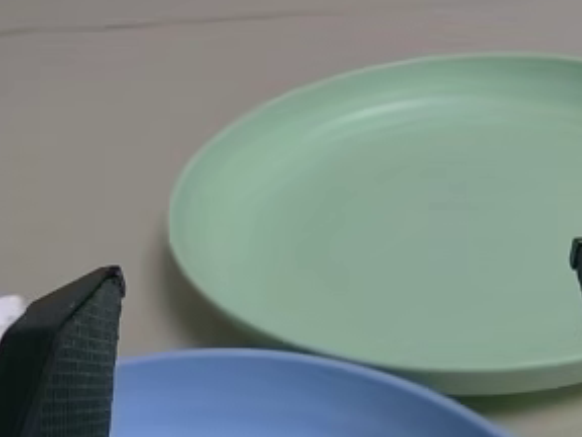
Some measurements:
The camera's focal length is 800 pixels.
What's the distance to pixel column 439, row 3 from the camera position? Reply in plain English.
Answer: It's roughly 491 millimetres from the lens.
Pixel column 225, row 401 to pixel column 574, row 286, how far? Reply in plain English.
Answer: 106 millimetres or so.
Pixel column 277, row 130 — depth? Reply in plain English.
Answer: It's about 322 millimetres away.
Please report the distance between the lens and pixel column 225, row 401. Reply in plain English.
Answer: Roughly 198 millimetres from the viewpoint.
